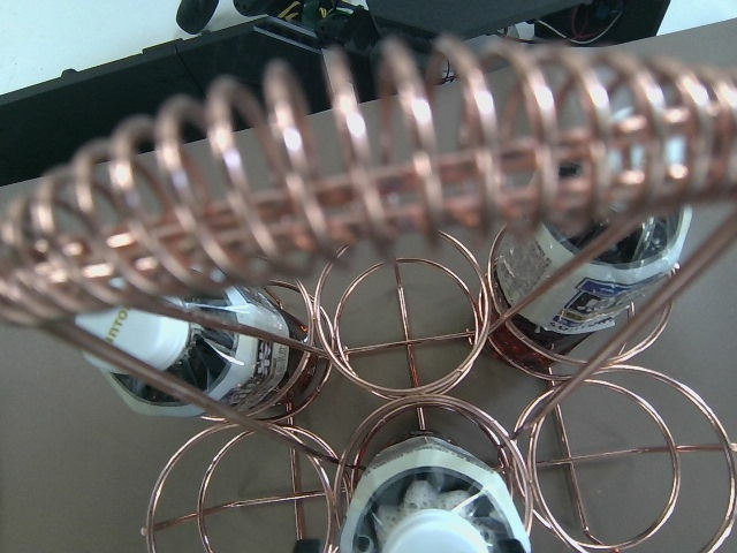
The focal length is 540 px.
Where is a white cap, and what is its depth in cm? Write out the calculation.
Position in the image: (431, 530)
Edge pixels: (392, 531), (477, 531)
Apparent size = 477 - 392 = 85 px
Actual size ≈ 2.7 cm
Distance from the camera = focal length × actual size / apparent size = 540 × 2.7 / 85 = 17.2 cm
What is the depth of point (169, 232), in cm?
11.8
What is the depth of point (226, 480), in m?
0.35
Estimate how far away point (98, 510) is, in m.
0.35
